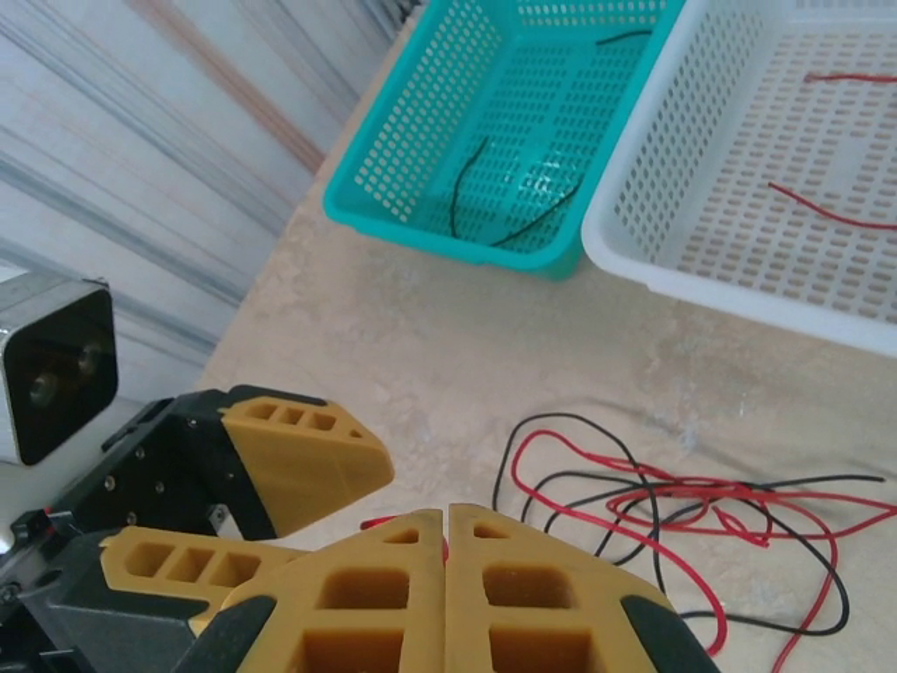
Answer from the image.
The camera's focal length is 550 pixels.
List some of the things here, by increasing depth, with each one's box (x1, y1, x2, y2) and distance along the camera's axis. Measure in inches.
- red wire: [510, 430, 727, 656]; 13.9 in
- red wire: [713, 506, 769, 548]; 14.8 in
- red wire: [527, 429, 677, 481]; 16.8 in
- white plastic basket: [583, 0, 897, 356]; 18.1 in
- teal plastic basket: [324, 0, 685, 279]; 23.7 in

